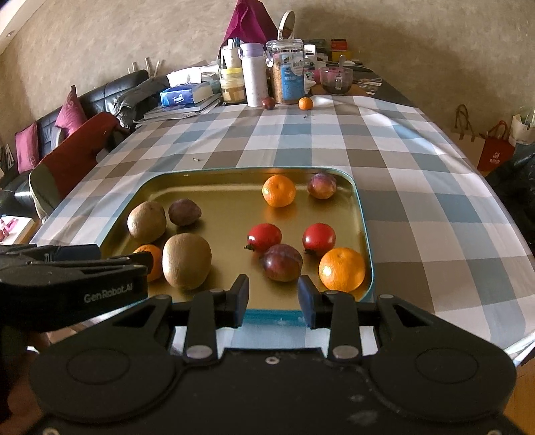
Operator: Edge to edge, how wide is the red tomato at (x=318, y=237)? Use a full sentence.
Robot: The estimated width of the red tomato at (x=318, y=237) is 3.4 cm.
Operator: Do you know how wide the purple fruit at (x=281, y=262) is? Use a full sentence.
Robot: The width of the purple fruit at (x=281, y=262) is 4.0 cm.
Operator: What is the Euclidean distance between the purple fruit at (x=281, y=262) and the red bag at (x=251, y=23)? Use a full sentence.
Robot: Measured point to point, the purple fruit at (x=281, y=262) and the red bag at (x=251, y=23) are 110.4 cm apart.
